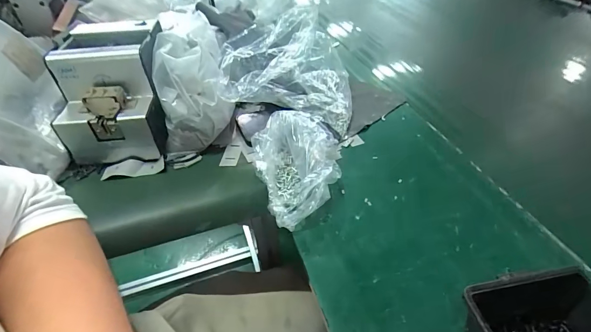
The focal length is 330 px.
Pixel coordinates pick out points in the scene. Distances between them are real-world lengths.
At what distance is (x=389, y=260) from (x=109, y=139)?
40.2cm

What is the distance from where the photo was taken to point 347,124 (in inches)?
21.69

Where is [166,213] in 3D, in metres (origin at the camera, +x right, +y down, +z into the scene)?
(-0.172, 0.064, 0.443)

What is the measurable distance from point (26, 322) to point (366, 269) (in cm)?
29.5

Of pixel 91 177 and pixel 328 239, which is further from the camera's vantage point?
pixel 91 177

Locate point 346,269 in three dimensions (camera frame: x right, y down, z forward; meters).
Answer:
(0.056, 0.112, 0.360)

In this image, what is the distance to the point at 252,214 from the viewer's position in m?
0.435

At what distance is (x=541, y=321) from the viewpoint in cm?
30.5

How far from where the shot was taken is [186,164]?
1.592ft

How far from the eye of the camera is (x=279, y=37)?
0.553 meters

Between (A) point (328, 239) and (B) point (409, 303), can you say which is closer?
(B) point (409, 303)

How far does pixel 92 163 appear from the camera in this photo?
0.482 meters

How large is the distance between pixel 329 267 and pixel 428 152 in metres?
0.238

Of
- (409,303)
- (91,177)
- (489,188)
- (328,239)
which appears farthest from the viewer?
(91,177)

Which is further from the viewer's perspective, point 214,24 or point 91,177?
point 214,24

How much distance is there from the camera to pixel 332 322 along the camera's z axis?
32.3 cm

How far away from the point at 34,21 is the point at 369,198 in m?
0.629

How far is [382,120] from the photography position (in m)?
0.564

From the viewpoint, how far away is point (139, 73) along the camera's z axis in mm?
462

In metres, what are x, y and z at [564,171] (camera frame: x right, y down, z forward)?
(1.389, 0.029, 1.710)

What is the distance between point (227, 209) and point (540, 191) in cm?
192.5

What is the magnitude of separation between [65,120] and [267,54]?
318 millimetres

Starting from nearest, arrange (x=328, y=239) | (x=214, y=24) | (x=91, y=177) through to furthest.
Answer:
(x=328, y=239)
(x=91, y=177)
(x=214, y=24)
